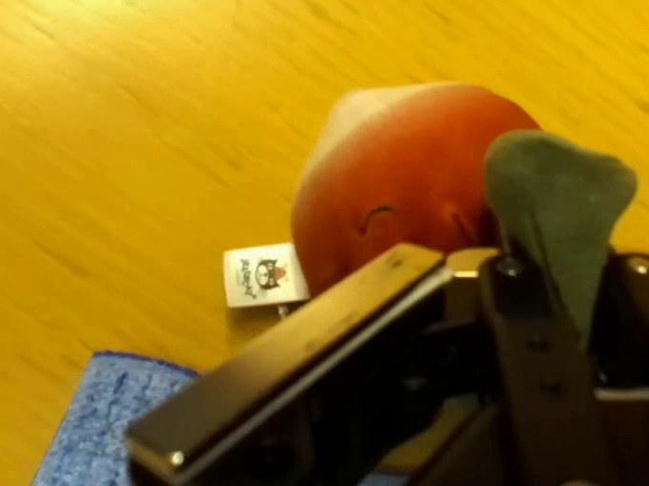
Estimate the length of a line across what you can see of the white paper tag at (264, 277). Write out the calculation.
Real size ≈ 2.0 cm
Endpoints: (260, 245), (268, 306)
Size in the image = √((268 − 260)² + (306 − 245)²) = 62 px
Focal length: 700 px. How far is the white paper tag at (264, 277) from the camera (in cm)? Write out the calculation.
Distance = focal length × real size ÷ size in the image = 700 × 2.0 ÷ 62 = 22.6 cm
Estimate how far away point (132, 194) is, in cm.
22.4
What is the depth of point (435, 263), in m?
0.126
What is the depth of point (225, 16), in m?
0.230
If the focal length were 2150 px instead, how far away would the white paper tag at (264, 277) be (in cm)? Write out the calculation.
Distance = focal length × real size ÷ size in the image = 2150 × 2.0 ÷ 62 = 69.4 cm
